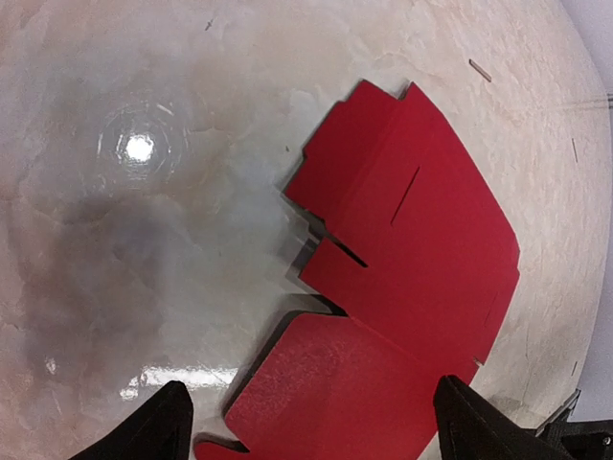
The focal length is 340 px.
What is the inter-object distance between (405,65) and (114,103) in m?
0.150

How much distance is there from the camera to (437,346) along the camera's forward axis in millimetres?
186

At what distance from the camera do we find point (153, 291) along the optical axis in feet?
0.377

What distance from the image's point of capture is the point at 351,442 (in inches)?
6.42

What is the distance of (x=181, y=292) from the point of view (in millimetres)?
121

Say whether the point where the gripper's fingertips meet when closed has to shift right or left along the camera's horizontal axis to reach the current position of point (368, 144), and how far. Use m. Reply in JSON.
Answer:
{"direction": "right", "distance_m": 0.026}

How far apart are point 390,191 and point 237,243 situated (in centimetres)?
7.5

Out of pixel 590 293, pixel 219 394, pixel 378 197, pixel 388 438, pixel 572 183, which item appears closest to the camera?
pixel 219 394

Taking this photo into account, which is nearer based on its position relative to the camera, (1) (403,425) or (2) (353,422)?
(2) (353,422)

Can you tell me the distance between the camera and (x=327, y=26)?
143 mm

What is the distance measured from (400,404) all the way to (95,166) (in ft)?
0.642

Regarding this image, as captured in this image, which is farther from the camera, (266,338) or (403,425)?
(403,425)

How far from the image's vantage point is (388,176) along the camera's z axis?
0.508 feet

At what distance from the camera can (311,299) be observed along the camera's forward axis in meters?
0.150

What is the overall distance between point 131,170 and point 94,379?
0.267ft

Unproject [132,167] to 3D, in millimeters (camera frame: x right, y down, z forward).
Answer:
(-62, -22, 108)

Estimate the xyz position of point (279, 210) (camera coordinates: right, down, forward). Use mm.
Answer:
(-12, -8, 139)

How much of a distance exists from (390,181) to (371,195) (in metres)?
0.014

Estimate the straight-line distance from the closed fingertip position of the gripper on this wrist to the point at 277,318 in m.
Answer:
0.052

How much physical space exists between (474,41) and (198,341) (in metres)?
0.266

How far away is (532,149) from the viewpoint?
0.262m

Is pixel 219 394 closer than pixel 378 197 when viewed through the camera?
Yes

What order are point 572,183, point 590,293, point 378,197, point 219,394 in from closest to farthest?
point 219,394
point 378,197
point 572,183
point 590,293

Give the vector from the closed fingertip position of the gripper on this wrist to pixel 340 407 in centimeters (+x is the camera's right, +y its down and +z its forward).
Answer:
(1.5, 3.9, 6.2)

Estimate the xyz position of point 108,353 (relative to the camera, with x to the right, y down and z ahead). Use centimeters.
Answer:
(-7.5, 4.6, 10.7)

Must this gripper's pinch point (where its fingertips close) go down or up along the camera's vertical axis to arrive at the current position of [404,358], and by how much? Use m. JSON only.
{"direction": "down", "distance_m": 0.020}

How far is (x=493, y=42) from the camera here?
0.223 m
